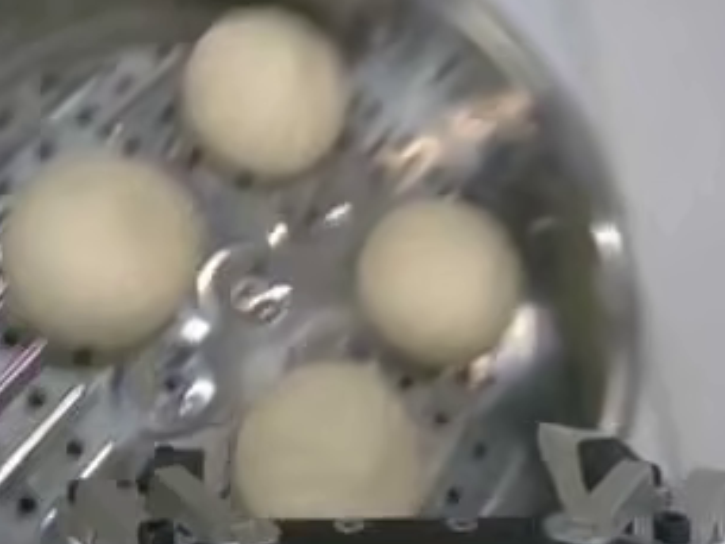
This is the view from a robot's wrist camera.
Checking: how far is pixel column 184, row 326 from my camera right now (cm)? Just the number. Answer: 31.9
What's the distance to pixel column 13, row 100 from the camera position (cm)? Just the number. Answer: 33.0
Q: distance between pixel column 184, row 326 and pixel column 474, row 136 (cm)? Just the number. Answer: 16.0
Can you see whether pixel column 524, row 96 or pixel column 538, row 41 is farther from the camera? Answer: pixel column 538, row 41
